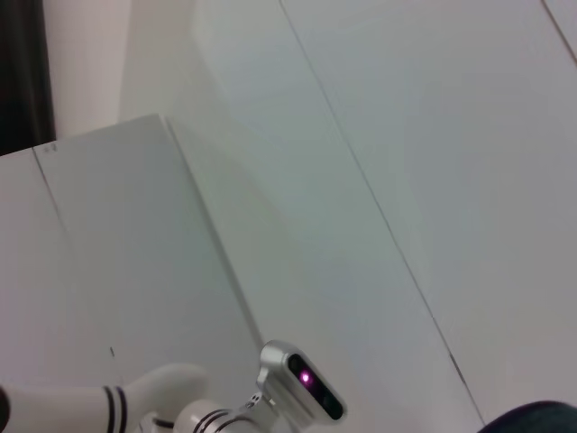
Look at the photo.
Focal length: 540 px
Tell which is farther away: the spot at (387,335) or the spot at (203,123). Answer in JSON.
Answer:
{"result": "spot at (203,123)"}
What distance separates the spot at (121,149) from the camera? Use meters. Answer in JSON.
Answer:
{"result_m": 1.53}
is the spot at (153,293) behind the spot at (536,356) depth-wise
Answer in JSON.
Answer:
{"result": true}
What's the distance from my viewpoint to the spot at (199,331)? Use meters. Answer in JSON.
Answer:
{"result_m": 1.47}
I need to know: is the spot at (462,302) over 0.98m from the camera? Answer in JSON.
Answer:
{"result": false}
Between the spot at (153,293) and the spot at (203,123), what's the distance? Use meters. Answer in JSON.
Answer:
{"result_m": 0.48}
